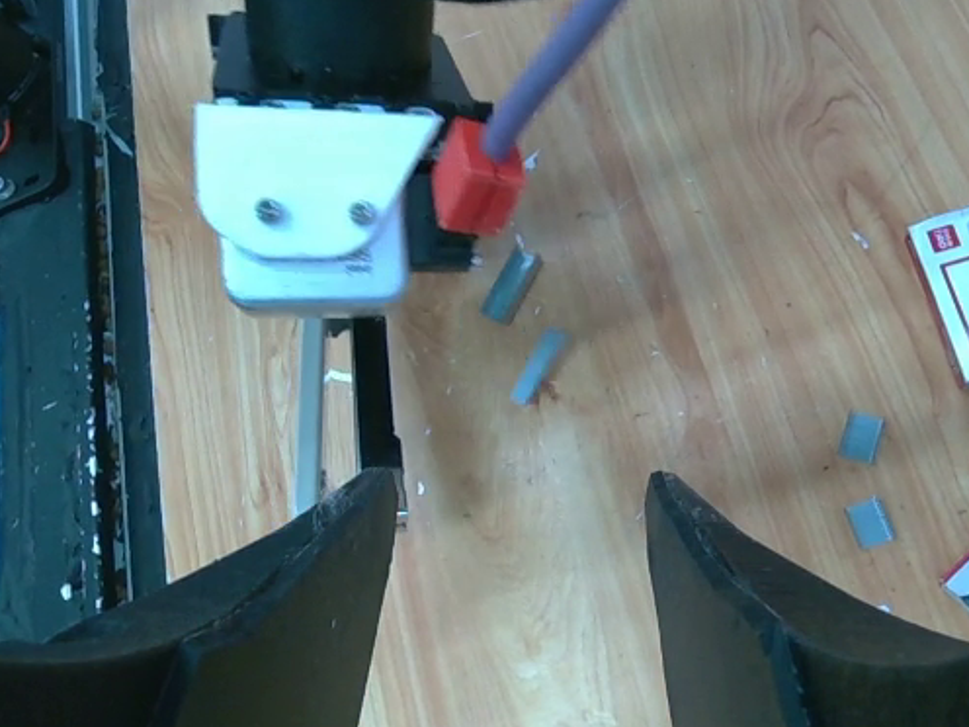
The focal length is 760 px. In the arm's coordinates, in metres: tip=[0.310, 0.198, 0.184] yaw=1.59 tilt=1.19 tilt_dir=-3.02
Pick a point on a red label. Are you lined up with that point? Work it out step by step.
Red label: at (944, 237)
Spot straight below the gripper: (634, 567)
Error right in the image ≈ 0.129 m
Error up in the image ≈ 0.124 m
Image right, in the arm's axes = (cos(yaw), sin(yaw)) = (cos(1.59), sin(1.59)) = (-0.019, 1.000)
Image up, in the arm's axes = (-sin(yaw), cos(yaw)) = (-1.000, -0.019)
Move = error right * image right + error up * image up = 0.129 * (-0.019, 1.000) + 0.124 * (-1.000, -0.019) = (-0.126, 0.127) m
Target = tip + move = (0.310, 0.198) + (-0.126, 0.127) = (0.184, 0.325) m
Distance to move = sqrt((-0.126)^2 + 0.127^2) = 0.179 m
Lined up (within 0.02 m)? 0.179 >= 0.02, so no
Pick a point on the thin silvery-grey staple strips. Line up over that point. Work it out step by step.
Thin silvery-grey staple strips: at (540, 366)
Spot straight below the gripper: (634, 567)
Error right in the image ≈ -0.040 m
Error up in the image ≈ 0.089 m
Image right, in the arm's axes = (cos(yaw), sin(yaw)) = (cos(1.59), sin(1.59)) = (-0.019, 1.000)
Image up, in the arm's axes = (-sin(yaw), cos(yaw)) = (-1.000, -0.019)
Move = error right * image right + error up * image up = -0.040 * (-0.019, 1.000) + 0.089 * (-1.000, -0.019) = (-0.088, -0.042) m
Target = tip + move = (0.310, 0.198) + (-0.088, -0.042) = (0.222, 0.156) m
Distance to move = sqrt((-0.088)^2 + (-0.042)^2) = 0.098 m
Lined up to begin with (within 0.02 m)? 0.098 >= 0.02, so no
